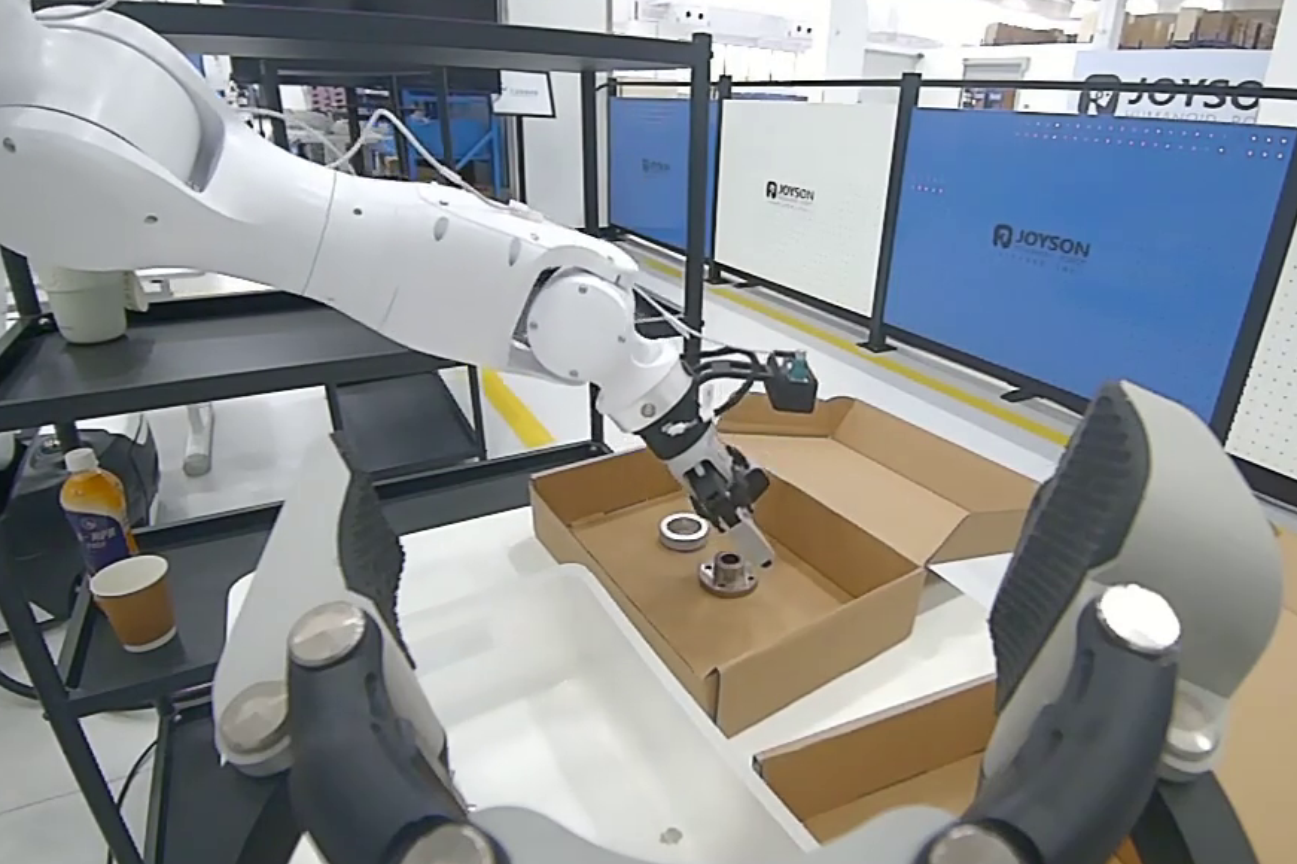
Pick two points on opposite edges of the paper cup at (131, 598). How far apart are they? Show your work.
Real span ≈ 10.1 cm
Edge pixels: (126, 559), (139, 652)
Span in pixels = √((139 - 126)² + (652 - 559)²) = 94 px
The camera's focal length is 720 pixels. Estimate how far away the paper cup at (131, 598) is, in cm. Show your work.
Distance = focal length · real span / span in pixels = 720 · 10.1 / 94 = 77.4 cm
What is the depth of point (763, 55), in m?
5.856
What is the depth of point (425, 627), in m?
0.545
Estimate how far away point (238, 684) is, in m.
0.078
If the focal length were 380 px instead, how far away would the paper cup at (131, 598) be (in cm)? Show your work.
Distance = focal length · real span / span in pixels = 380 · 10.1 / 94 = 40.8 cm
